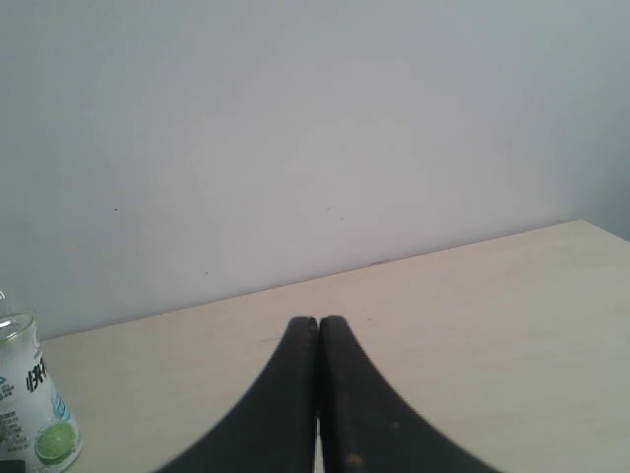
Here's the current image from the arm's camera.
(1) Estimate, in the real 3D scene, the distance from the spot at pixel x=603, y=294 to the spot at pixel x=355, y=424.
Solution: 523 mm
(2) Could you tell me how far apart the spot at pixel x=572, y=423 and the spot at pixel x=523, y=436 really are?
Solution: 38 mm
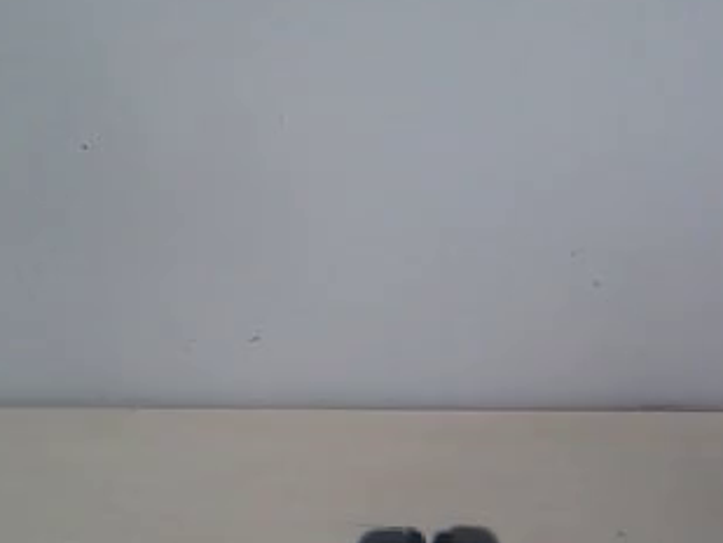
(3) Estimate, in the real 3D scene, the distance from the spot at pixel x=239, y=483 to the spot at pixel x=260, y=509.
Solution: 29 mm
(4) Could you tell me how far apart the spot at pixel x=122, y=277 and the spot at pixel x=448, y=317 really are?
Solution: 186 mm
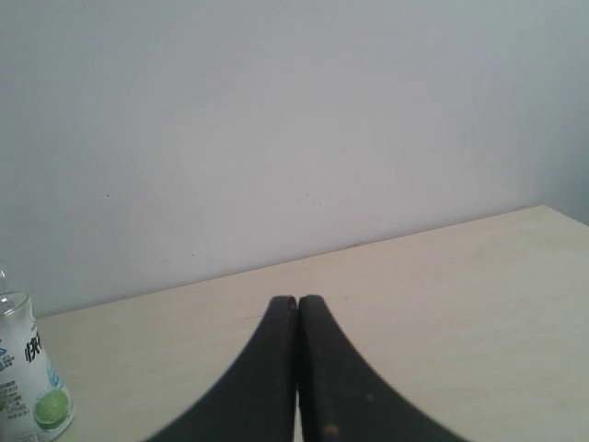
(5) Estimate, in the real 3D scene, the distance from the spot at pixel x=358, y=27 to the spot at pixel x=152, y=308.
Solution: 461 mm
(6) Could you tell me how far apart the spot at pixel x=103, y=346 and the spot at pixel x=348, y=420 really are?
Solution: 569 mm
